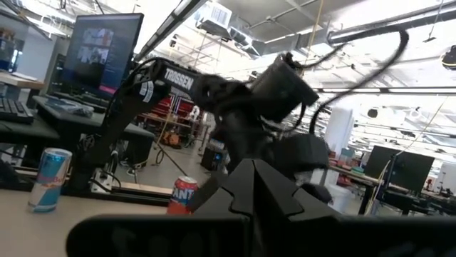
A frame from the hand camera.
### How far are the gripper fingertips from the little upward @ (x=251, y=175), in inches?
0.9 in.

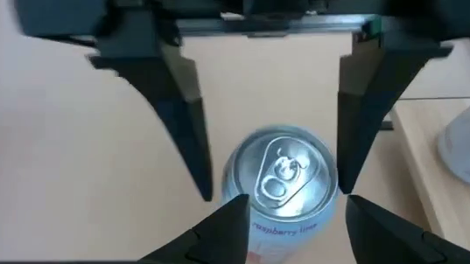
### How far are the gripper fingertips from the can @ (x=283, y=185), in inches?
1.3 in.

